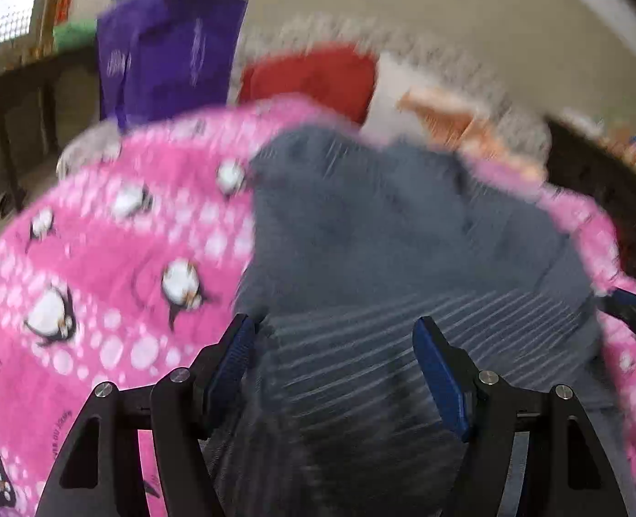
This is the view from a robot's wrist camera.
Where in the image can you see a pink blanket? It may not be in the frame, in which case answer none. [107, 237]
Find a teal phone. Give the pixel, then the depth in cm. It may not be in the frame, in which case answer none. none
